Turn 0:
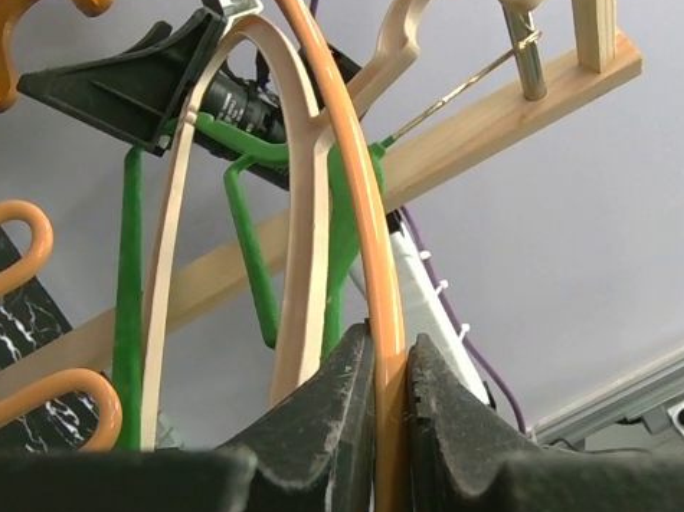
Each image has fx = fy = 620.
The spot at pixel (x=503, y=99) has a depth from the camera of 28.9 centimetres.
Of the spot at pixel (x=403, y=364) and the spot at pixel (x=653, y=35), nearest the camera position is the spot at pixel (x=403, y=364).
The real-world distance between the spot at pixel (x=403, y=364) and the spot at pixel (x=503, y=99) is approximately 20.2 centimetres.
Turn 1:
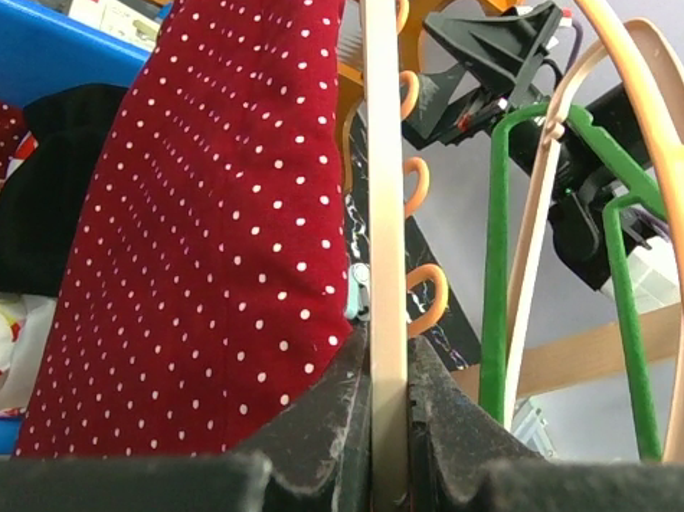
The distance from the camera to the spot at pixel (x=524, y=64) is 45.2 centimetres.
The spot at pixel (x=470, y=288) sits 87.5 centimetres from the camera.
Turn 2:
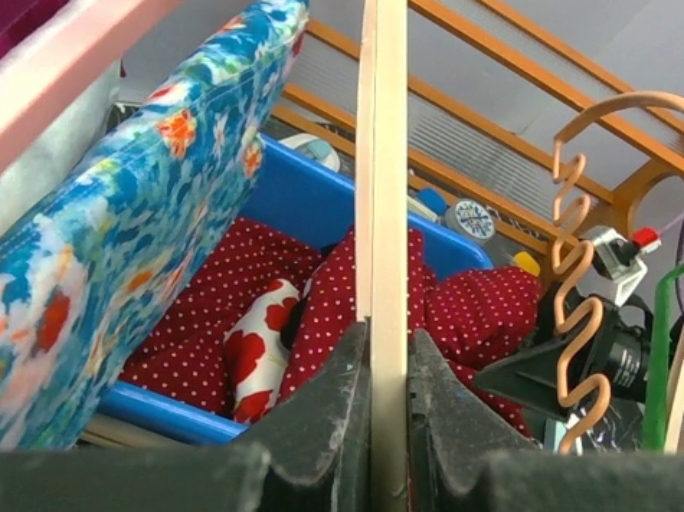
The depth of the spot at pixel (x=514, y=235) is 84.9 centimetres.
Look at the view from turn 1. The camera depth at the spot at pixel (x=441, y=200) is 86.7 centimetres.
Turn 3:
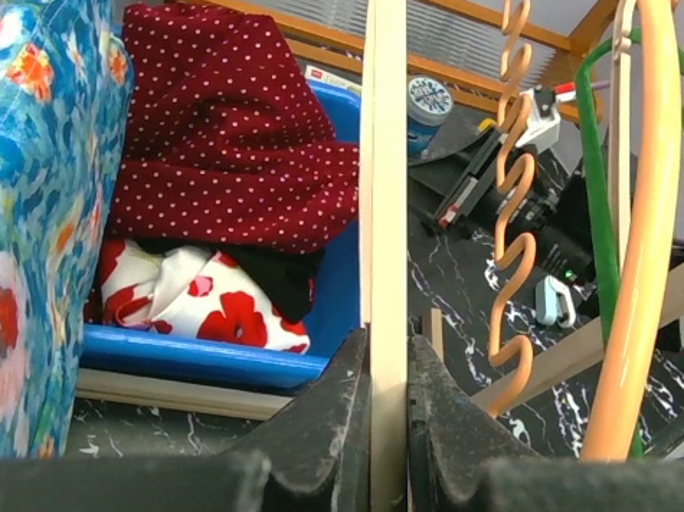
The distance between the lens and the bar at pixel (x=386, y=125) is 12.3 centimetres.
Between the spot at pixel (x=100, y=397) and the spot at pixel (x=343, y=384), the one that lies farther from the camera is the spot at pixel (x=100, y=397).
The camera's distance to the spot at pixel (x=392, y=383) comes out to 10.7 centimetres.
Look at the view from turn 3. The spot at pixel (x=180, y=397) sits 52.9 centimetres from the camera.
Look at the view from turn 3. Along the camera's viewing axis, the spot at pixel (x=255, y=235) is 51.8 centimetres out.
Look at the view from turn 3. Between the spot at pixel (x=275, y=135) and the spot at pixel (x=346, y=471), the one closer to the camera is the spot at pixel (x=346, y=471).
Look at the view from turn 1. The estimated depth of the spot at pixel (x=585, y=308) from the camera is 78.8 centimetres.
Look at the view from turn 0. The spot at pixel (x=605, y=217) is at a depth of 77.6 centimetres.
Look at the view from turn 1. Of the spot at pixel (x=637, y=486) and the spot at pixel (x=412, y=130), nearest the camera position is the spot at pixel (x=637, y=486).
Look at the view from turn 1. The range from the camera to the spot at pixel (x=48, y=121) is 46.8 centimetres.
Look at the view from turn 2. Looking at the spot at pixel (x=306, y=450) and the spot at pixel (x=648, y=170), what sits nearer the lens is the spot at pixel (x=306, y=450).
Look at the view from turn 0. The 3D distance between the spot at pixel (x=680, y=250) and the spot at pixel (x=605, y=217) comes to 11.0 centimetres.
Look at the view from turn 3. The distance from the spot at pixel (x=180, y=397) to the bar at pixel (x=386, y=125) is 45.3 centimetres.
